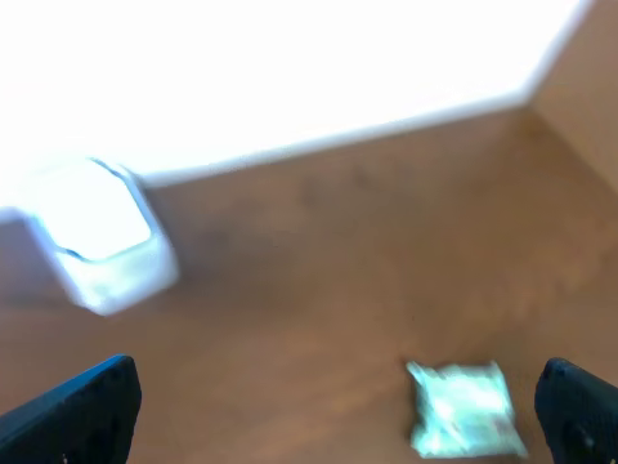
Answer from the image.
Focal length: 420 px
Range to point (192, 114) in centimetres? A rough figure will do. 48 cm.
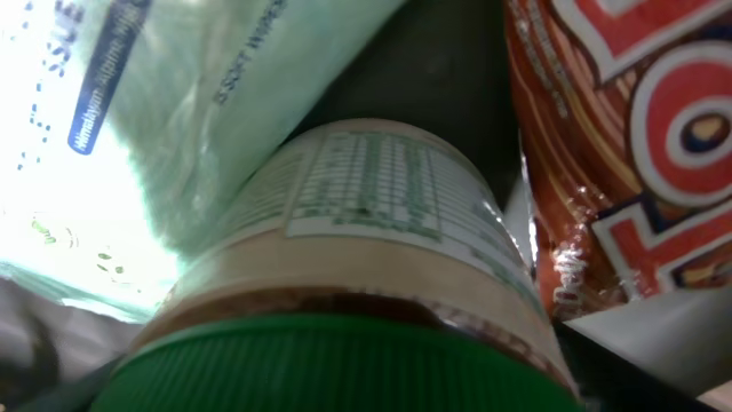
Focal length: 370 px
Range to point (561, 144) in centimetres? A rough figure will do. 7 cm.
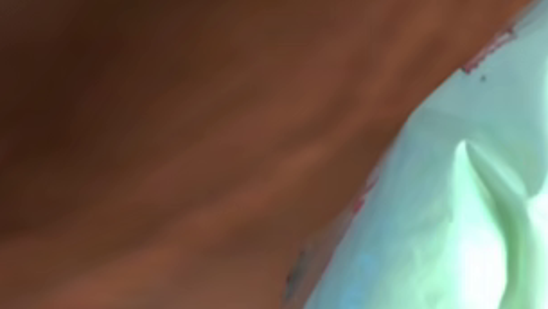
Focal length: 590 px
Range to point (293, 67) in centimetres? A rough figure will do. 29 cm.
